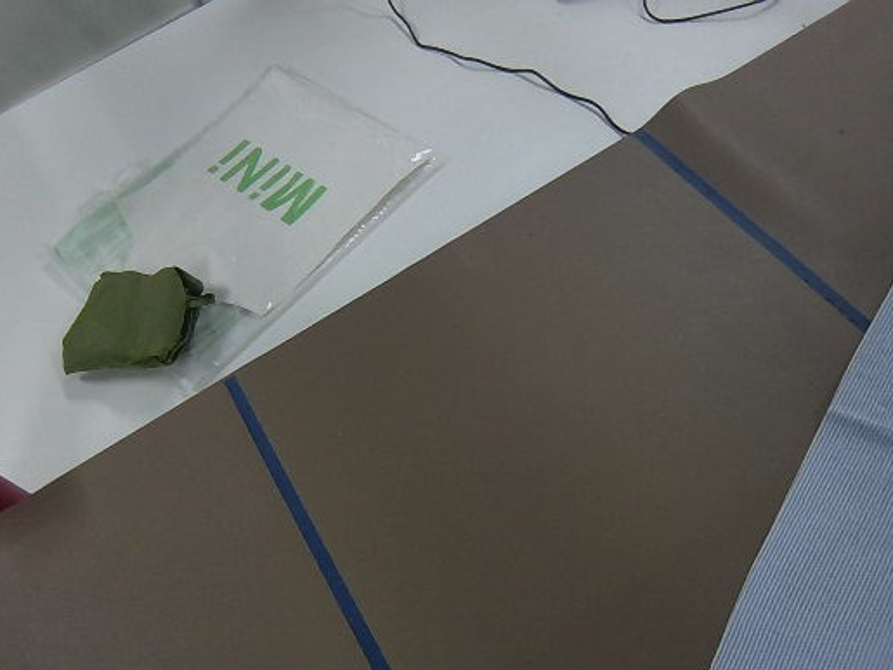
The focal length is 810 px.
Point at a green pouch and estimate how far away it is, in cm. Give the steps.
Location: (130, 321)
Endpoints: (72, 324), (198, 314)
Size in the image = sqrt((198 - 72)^2 + (324 - 314)^2) = 126 px
Actual size ≈ 12.7 cm
Depth = focal length * actual size / size in the image = 810 * 12.7 / 126 = 81.6 cm
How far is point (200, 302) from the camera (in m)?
0.809
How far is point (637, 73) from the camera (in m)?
0.885
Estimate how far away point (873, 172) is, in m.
0.632
